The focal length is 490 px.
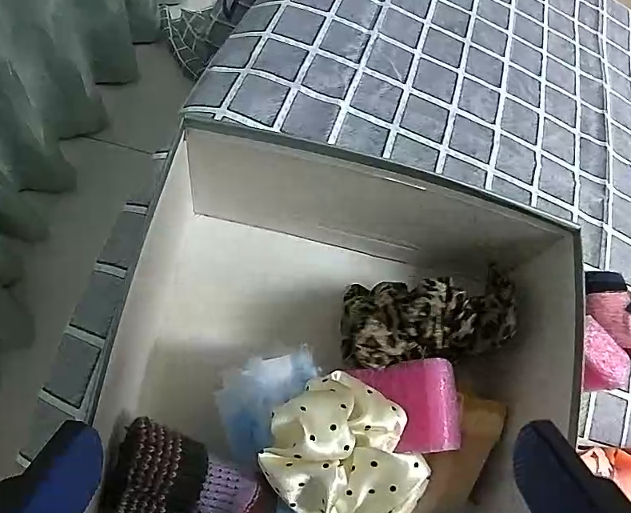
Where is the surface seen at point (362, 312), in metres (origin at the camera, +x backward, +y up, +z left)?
(-0.237, -0.027, -0.023)

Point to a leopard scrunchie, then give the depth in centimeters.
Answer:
(424, 320), 22.1 centimeters

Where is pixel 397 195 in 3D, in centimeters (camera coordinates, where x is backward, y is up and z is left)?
(-23.4, 2.9, -4.0)

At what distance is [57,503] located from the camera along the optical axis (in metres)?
0.082

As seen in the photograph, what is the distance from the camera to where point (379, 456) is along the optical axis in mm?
184

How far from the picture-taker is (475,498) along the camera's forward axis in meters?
0.246

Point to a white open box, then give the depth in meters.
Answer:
(368, 188), 0.234 meters

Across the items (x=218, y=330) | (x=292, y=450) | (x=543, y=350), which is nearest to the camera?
(x=292, y=450)

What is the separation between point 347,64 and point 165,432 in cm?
28.5

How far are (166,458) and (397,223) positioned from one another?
0.538 feet

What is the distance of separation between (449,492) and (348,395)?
0.267 feet

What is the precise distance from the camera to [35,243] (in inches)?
32.03

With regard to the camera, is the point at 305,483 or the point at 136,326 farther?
the point at 136,326

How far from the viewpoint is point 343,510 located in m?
0.182

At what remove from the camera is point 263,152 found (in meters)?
0.220

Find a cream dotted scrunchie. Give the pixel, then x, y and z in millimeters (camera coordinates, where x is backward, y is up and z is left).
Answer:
(340,456), at (-184, -79, -10)

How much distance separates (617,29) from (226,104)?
0.453 metres

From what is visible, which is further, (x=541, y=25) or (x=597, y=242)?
(x=541, y=25)

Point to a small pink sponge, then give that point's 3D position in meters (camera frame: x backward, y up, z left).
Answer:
(604, 356), at (-0.232, -0.053, -0.159)

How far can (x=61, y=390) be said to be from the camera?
24.4 centimetres

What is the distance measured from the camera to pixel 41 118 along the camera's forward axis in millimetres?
685
